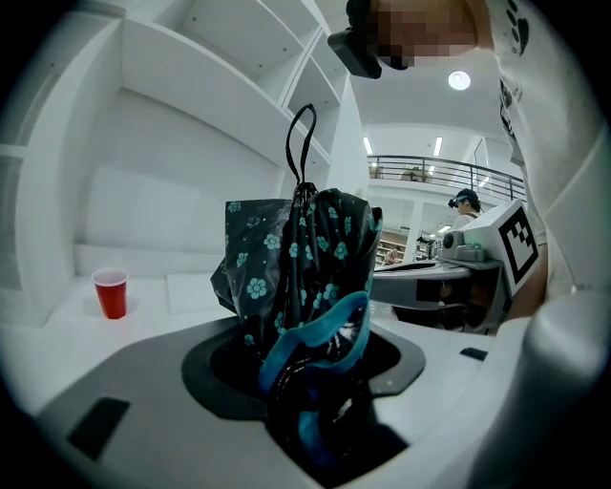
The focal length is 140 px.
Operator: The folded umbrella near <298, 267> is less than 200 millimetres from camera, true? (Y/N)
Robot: Y.
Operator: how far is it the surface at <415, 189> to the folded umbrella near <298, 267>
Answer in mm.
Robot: Approximately 4159 millimetres.
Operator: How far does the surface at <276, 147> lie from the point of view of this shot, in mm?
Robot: Approximately 478 millimetres.
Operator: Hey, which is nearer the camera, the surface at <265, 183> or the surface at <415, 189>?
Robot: The surface at <265, 183>.
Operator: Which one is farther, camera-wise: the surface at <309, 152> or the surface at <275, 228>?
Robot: The surface at <309, 152>.
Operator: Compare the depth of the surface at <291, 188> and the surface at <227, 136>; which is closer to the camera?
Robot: The surface at <227, 136>.
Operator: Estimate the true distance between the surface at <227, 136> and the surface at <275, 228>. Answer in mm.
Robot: Approximately 562 millimetres.
